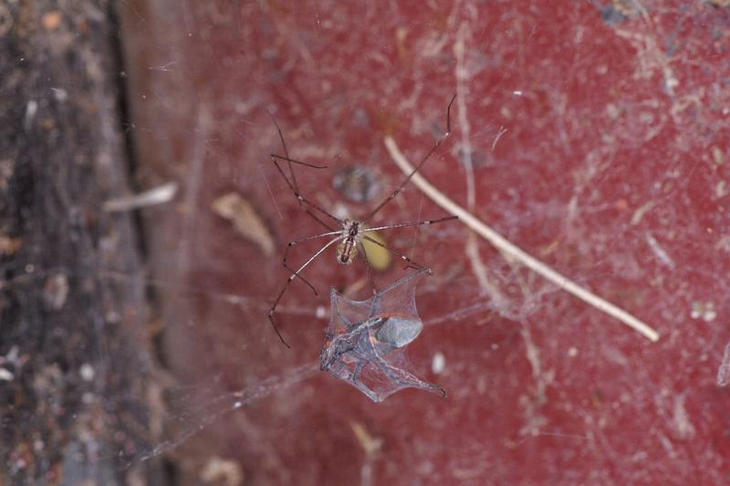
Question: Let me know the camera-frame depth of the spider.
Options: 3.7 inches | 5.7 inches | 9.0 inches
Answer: 3.7 inches

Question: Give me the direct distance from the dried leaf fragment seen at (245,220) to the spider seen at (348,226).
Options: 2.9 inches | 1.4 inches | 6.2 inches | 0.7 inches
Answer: 0.7 inches

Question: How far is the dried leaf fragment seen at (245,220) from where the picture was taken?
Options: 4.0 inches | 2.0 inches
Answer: 4.0 inches

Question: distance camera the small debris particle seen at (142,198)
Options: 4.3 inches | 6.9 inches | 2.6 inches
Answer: 4.3 inches

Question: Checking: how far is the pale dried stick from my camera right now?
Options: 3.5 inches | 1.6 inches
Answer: 3.5 inches

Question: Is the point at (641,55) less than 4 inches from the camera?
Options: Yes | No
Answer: Yes

